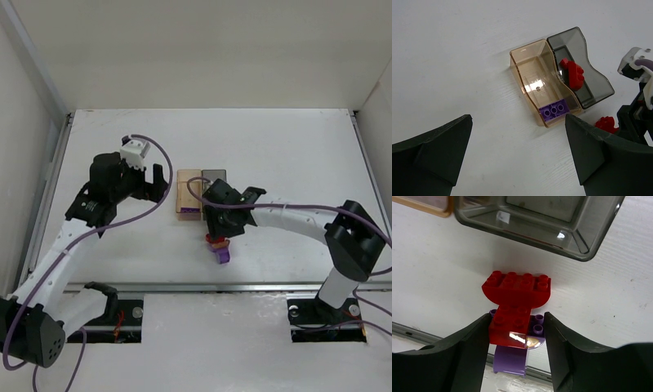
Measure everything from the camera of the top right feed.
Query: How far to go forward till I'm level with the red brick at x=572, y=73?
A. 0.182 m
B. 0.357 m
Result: A.
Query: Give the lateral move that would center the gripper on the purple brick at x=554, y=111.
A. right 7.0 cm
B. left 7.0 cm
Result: A.
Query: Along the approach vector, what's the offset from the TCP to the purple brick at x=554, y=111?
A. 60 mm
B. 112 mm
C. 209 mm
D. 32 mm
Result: B.
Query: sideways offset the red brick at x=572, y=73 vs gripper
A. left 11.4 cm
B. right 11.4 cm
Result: B.
